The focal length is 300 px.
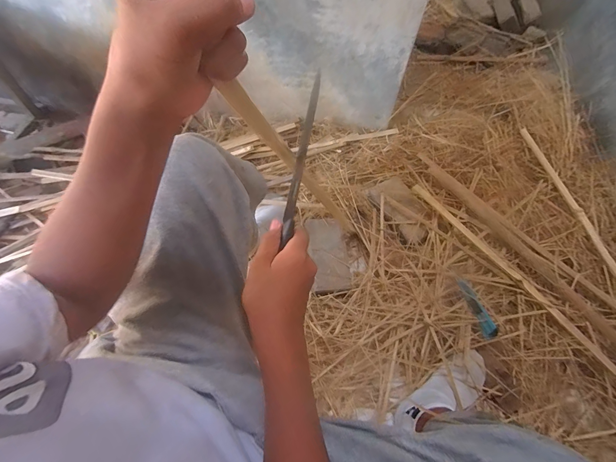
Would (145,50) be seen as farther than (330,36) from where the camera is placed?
No

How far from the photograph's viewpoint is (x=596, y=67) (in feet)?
3.333

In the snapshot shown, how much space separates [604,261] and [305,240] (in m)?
0.887

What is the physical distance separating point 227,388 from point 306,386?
0.382ft

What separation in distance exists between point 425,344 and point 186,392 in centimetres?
53.8

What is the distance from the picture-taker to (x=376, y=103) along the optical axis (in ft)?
3.097

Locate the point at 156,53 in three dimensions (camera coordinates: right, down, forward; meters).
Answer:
(-0.095, -0.110, 0.190)

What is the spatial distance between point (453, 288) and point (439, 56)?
3.424ft

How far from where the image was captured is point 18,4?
79.6cm

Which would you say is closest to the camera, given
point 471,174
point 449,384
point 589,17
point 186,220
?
point 186,220

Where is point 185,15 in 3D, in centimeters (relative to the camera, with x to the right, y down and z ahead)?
(-7.2, -12.8, 18.1)

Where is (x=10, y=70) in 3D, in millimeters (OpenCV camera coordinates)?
(-938, -505, 962)

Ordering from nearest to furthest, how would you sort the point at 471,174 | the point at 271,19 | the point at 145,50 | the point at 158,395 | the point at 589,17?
the point at 145,50 < the point at 158,395 < the point at 271,19 < the point at 471,174 < the point at 589,17

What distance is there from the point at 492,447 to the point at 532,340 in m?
0.505

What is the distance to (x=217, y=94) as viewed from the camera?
996 millimetres

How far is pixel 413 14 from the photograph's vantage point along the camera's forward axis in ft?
2.351

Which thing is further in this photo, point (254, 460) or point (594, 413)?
point (594, 413)

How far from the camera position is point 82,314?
31.9cm

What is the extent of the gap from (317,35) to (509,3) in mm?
1158

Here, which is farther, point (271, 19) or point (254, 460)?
point (271, 19)

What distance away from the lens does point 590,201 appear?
87.7cm

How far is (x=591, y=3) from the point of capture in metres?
1.077

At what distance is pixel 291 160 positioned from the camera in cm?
36.9
